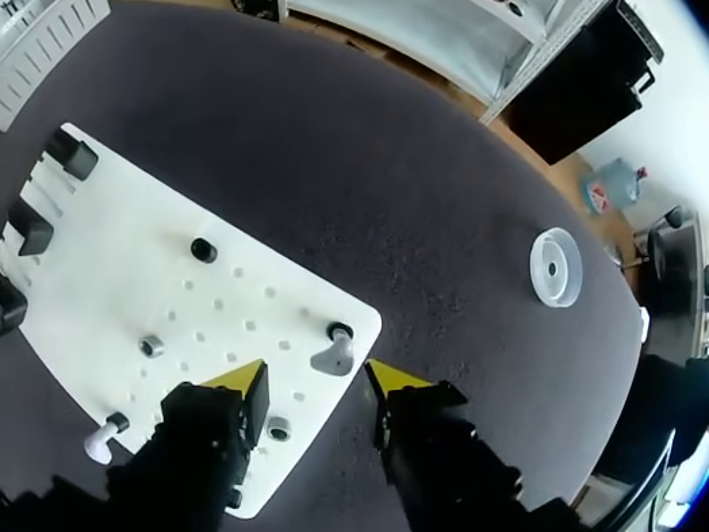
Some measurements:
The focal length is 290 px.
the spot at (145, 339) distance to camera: 11 cm
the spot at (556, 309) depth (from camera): 19 cm
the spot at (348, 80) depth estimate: 18 cm
